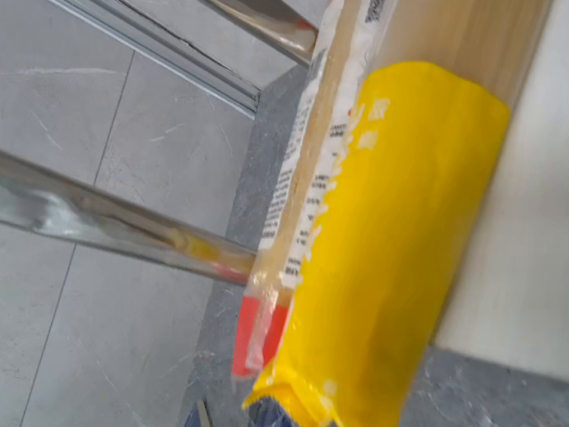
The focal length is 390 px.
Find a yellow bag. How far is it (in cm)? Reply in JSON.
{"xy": [428, 125], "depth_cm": 15.6}
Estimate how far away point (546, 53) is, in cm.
16.3
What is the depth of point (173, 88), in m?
0.614
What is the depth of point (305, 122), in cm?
24.4
